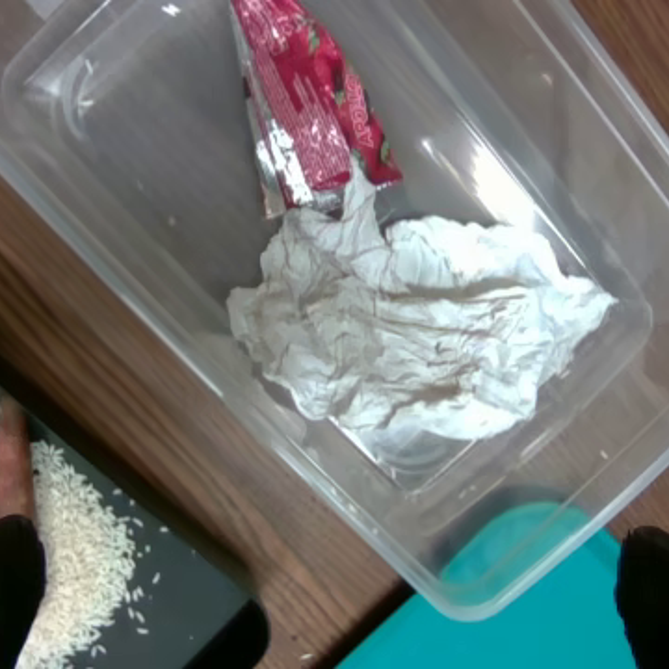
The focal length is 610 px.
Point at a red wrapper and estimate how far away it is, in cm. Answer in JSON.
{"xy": [316, 127], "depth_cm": 27.0}
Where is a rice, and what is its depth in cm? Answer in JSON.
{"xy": [80, 528], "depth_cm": 31.6}
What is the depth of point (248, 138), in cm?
30.1
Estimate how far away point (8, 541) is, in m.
0.09
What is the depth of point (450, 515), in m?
0.34
